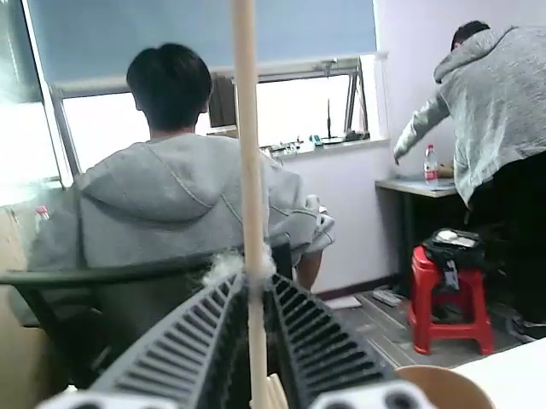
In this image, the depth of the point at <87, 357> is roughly 28.0 in.
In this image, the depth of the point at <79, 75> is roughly 69.9 in.
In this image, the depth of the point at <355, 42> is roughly 83.8 in.
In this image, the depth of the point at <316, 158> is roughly 86.8 in.
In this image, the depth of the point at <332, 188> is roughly 88.2 in.
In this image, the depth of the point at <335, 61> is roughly 86.5 in.
